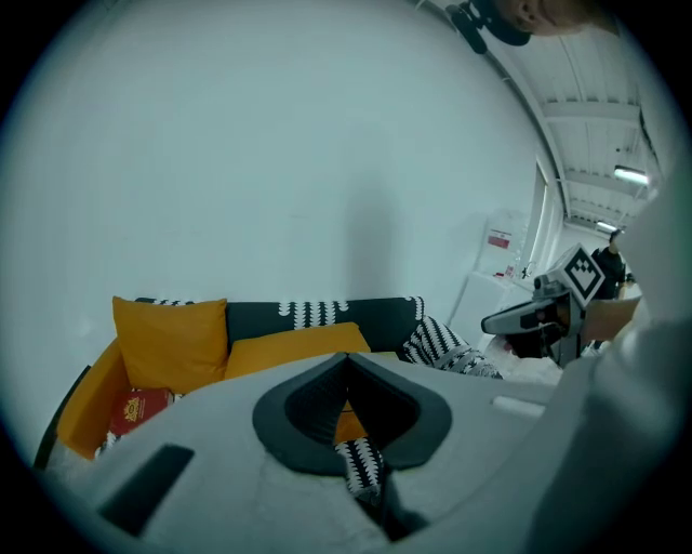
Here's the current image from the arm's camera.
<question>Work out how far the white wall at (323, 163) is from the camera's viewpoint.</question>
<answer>21.6 inches</answer>
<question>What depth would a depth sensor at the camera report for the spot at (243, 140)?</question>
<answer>16.7 inches</answer>
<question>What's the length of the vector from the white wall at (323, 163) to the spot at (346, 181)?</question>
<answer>4.4 inches</answer>
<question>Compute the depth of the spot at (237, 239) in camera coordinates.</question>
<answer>21.4 inches</answer>
